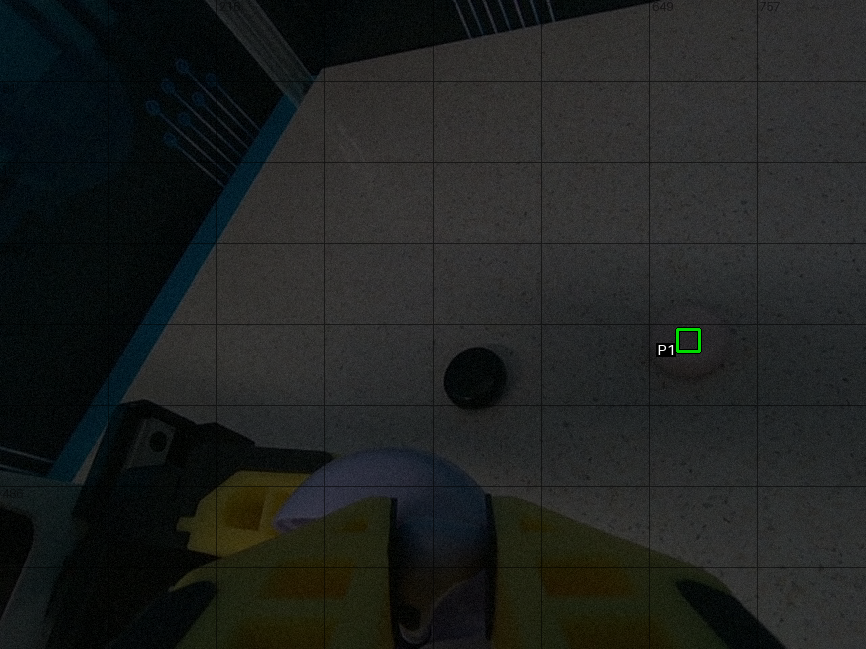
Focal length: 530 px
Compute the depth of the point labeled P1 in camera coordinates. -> 0.335 m
